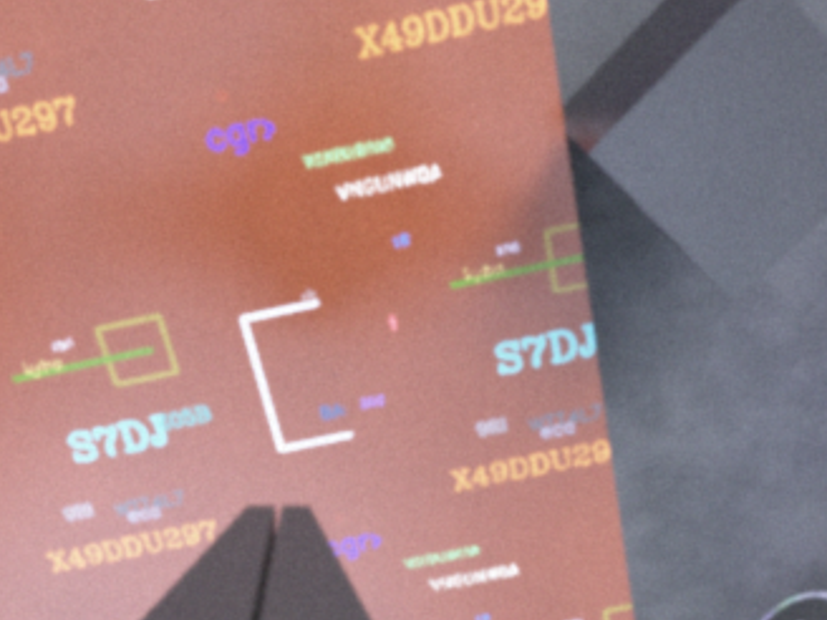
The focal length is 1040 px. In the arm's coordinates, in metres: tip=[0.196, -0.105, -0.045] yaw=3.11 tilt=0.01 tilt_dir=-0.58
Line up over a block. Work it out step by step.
Block: pixel (732, 122)
Where the gripper would land: (297, 397)
Gap right in the image ≈ 0.062 m
Gap up in the image ≈ 0.049 m
Image right, in the arm's axes = (cos(yaw), sin(yaw)) = (cos(3.11), sin(3.11)) = (-1.000, 0.032)
Image up, in the arm's axes = (-sin(yaw), cos(yaw)) = (-0.032, -1.000)
Move = gap right · image right + gap up · image up = 0.062 · (-1.000, 0.032) + 0.049 · (-0.032, -1.000) = (-0.064, -0.047) m
New position = tip + move = (0.196, -0.105) + (-0.064, -0.047) = (0.132, -0.152) m
Distance to move = √((-0.064)² + (-0.047)²) = 0.079 m
Lined up before the move (within 0.02 m)? 0.079 ≥ 0.02, so no
